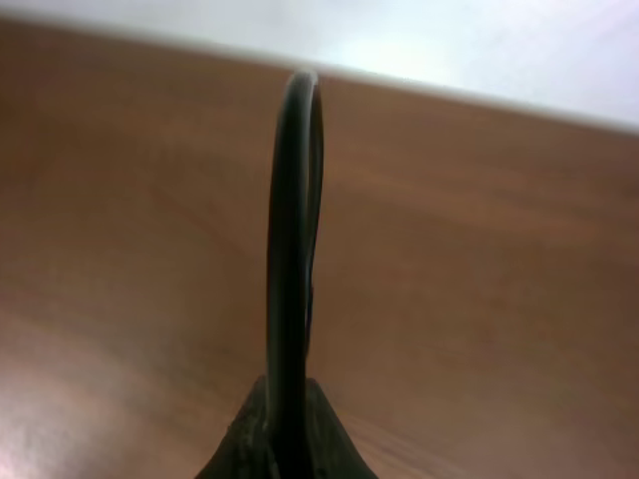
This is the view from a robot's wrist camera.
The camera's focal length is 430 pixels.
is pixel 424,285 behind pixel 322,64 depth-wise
no
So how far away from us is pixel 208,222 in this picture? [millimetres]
Estimated at 525 mm.
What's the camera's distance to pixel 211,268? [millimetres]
That's 509 mm.
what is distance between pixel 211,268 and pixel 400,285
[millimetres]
About 219 mm apart.
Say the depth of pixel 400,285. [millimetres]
It's roughly 476 mm from the lens.
